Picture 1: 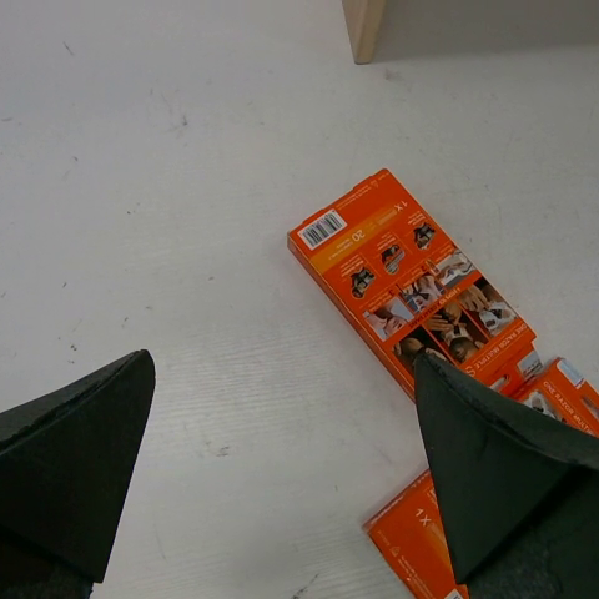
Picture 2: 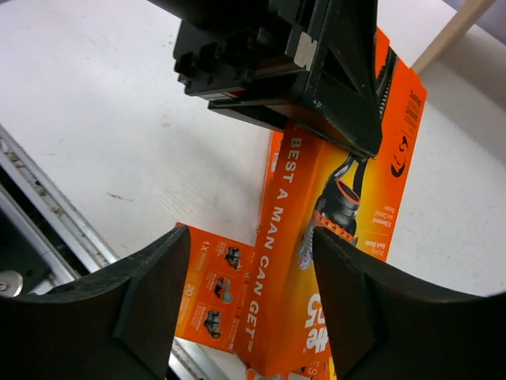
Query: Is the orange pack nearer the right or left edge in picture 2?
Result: Right.
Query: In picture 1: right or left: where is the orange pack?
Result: Right.
